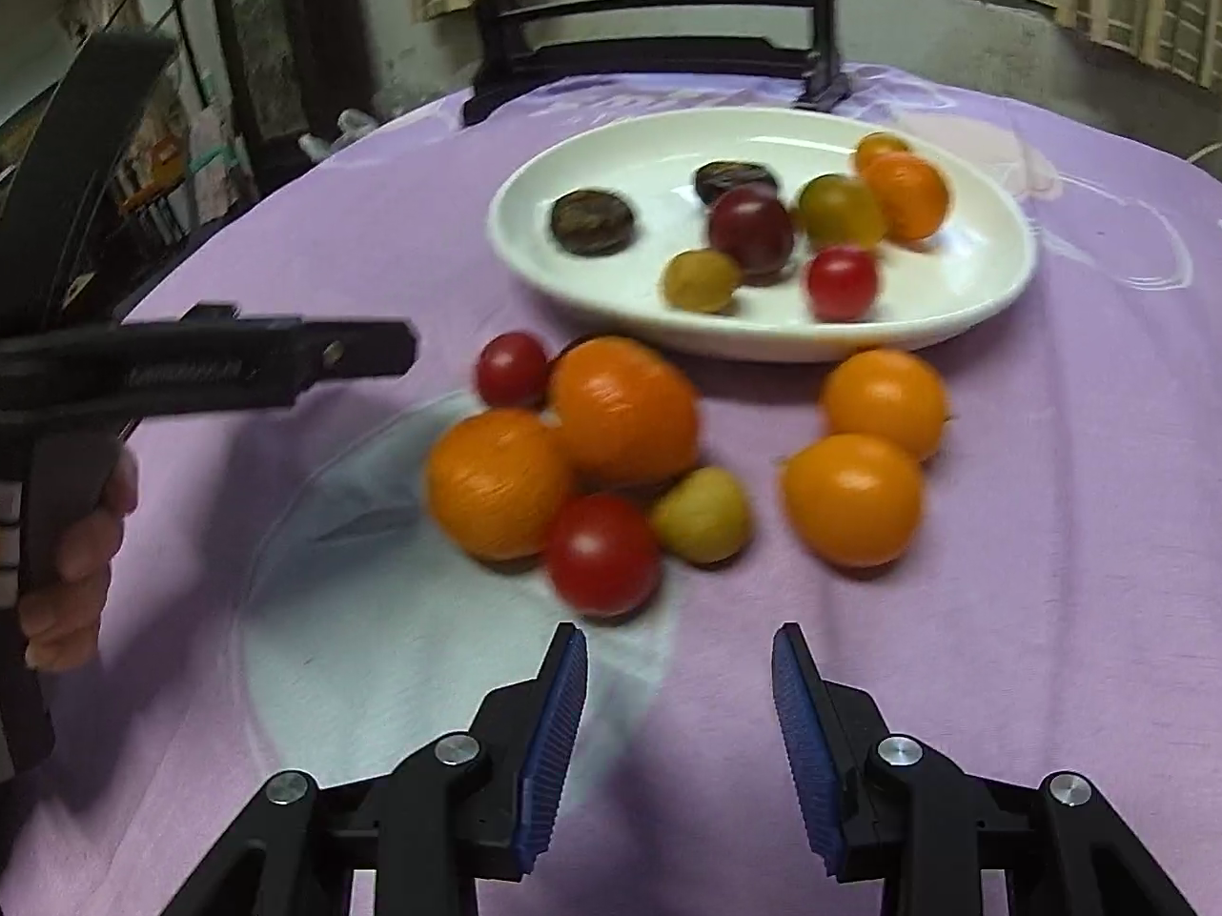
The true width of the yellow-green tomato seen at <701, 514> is 26 millimetres.
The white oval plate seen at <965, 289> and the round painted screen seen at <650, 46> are 420 millimetres apart.
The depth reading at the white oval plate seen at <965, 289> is 224 millimetres.
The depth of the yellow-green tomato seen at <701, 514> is 149 millimetres.
